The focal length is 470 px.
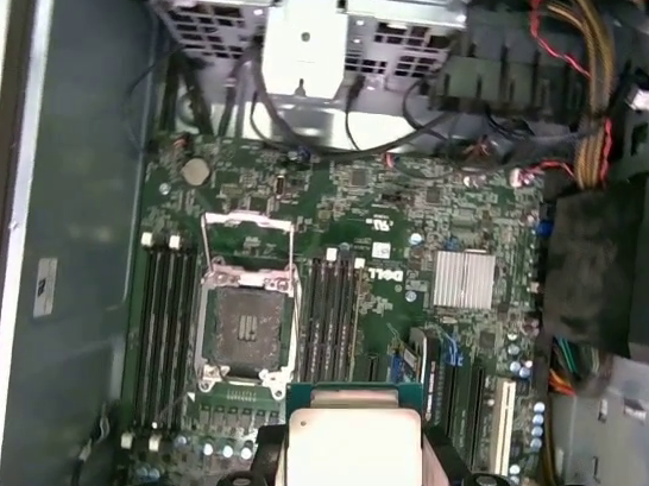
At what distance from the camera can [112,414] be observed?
1.139 ft

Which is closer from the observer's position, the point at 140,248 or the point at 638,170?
the point at 638,170

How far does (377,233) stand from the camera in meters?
0.360

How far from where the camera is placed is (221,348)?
1.160ft

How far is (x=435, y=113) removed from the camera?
0.378m

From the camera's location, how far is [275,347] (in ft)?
1.159

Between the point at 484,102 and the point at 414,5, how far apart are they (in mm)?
73

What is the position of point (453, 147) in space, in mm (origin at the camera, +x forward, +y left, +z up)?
(360, -98, 72)

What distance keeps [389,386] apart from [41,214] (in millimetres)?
191

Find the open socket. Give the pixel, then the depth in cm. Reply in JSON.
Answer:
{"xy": [244, 324], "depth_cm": 35.5}

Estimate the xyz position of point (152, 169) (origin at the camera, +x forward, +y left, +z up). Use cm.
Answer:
(36.1, 13.1, 5.6)

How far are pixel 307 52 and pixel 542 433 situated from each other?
1.053 feet

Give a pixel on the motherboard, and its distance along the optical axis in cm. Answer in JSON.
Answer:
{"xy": [424, 225], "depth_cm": 36.1}

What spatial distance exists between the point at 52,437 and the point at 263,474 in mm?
219

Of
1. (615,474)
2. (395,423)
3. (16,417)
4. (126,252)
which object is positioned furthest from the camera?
(126,252)

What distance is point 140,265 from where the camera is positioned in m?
0.356

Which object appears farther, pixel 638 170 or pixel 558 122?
pixel 558 122

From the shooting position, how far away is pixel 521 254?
36.0 cm

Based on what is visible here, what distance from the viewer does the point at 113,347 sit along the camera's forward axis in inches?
13.46
